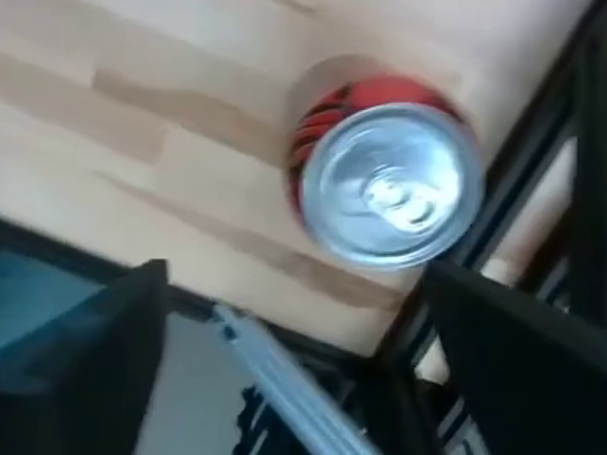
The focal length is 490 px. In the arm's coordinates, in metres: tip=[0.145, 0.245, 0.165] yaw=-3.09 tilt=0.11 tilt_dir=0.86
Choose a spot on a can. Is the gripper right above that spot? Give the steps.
Can: pixel (384, 168)
Where the gripper would land: (309, 188)
Offset right in the image ≈ 0.023 m
Offset up in the image ≈ 0.007 m
Image right, in the arm's axes = (cos(yaw), sin(yaw)) = (cos(-3.09), sin(-3.09)) = (-0.999, -0.052)
Image up, in the arm's axes = (-sin(yaw), cos(yaw)) = (0.052, -0.999)
Move = offset right × image right + offset up × image up = 0.023 × (-0.999, -0.052) + 0.007 × (0.052, -0.999) = (-0.023, -0.008) m
Goal = tip + move = (0.145, 0.245) + (-0.023, -0.008) = (0.122, 0.237) m
Length of the move = √((-0.023)² + (-0.008)²) = 0.024 m
Lined up (within 0.02 m)? 0.024 ≥ 0.02, so no
